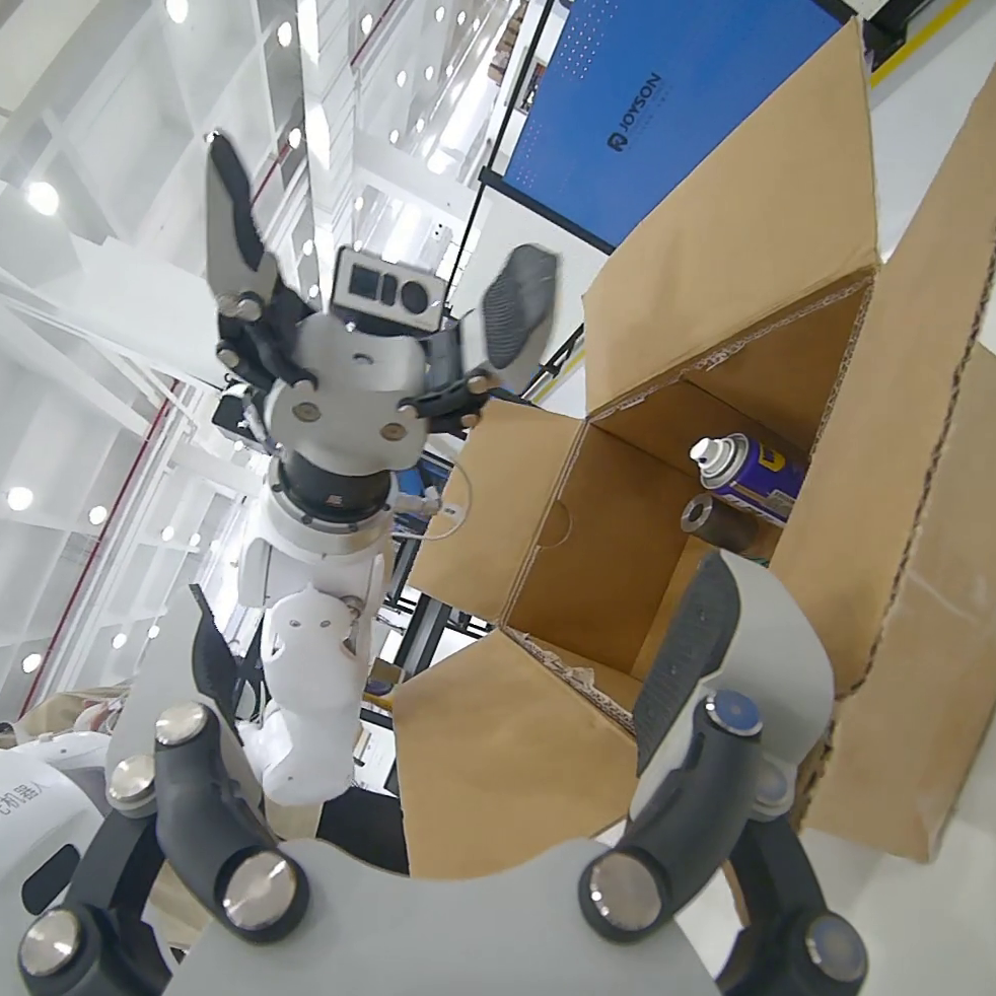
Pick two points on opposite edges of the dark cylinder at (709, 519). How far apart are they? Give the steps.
Real size ~ 6.8 cm
Edge pixels: (684, 507), (756, 542)
Apparent size = sqrt((756 - 684)**2 + (542 - 507)**2) = 80 px
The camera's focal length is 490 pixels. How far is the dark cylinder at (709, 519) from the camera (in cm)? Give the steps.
Distance = focal length * real size / apparent size = 490 * 6.8 / 80 = 41.6 cm
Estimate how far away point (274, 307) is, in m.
0.199
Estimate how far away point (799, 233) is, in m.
0.237
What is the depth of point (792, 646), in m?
0.079
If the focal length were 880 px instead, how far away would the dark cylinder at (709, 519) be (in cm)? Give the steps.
Distance = focal length * real size / apparent size = 880 * 6.8 / 80 = 74.8 cm
